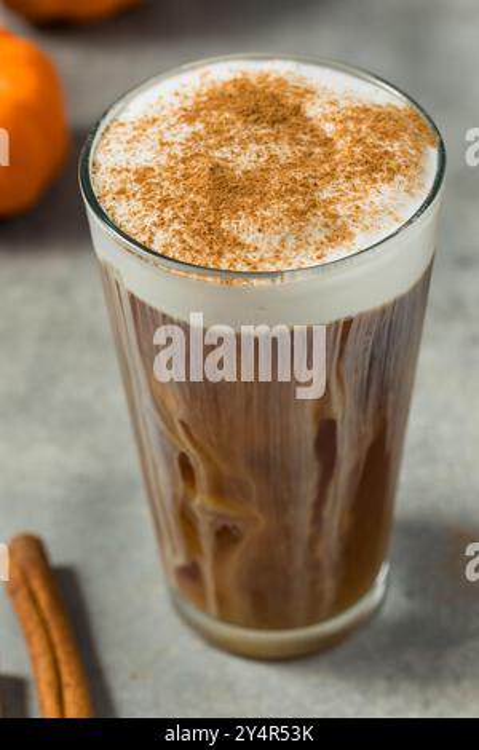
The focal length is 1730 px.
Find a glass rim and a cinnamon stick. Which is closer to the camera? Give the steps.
Glass rim: pixel (232, 273), depth: about 39.5 cm
Cinnamon stick: pixel (47, 632), depth: about 50.7 cm
Depths: 39.5 < 50.7
Closer to the camera: glass rim
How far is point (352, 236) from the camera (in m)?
0.41
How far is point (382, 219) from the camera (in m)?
0.41
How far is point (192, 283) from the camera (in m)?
0.40
